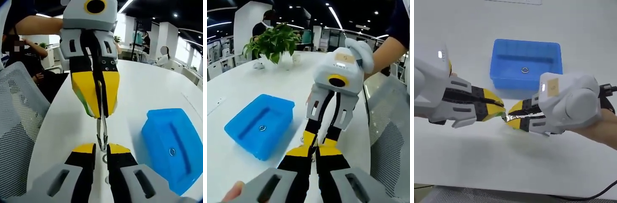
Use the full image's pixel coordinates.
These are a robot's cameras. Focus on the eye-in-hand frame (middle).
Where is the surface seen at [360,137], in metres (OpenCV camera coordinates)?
(0.144, 0.099, 0.233)

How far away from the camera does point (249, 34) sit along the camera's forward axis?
2.321m

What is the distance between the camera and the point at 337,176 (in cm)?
4.7

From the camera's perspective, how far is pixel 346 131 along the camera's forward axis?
0.251 meters

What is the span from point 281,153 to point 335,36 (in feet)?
22.606

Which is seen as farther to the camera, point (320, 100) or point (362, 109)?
point (362, 109)

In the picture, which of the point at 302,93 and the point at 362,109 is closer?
the point at 362,109

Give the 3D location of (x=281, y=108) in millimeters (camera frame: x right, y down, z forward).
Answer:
(-81, 22, 286)

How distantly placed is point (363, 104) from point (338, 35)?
6629 mm

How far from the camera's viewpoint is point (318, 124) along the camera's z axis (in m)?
0.164

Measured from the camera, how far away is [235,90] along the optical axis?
40.6cm

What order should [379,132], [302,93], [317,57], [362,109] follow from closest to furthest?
[379,132]
[362,109]
[302,93]
[317,57]

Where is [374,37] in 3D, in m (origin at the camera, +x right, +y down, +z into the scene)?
(4.155, -4.089, 4.206)

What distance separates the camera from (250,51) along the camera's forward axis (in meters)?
0.498

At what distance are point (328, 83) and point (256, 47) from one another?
624 millimetres

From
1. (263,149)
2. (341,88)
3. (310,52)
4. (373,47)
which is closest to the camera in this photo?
(341,88)

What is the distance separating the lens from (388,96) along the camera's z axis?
0.892 ft

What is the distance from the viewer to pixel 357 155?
188 millimetres

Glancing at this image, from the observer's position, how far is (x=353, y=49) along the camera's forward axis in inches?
4.56

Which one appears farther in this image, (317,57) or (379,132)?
(317,57)

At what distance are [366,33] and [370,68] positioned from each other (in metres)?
6.921

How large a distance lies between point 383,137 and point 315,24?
711.7cm

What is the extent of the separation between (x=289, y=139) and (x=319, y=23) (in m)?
7.009
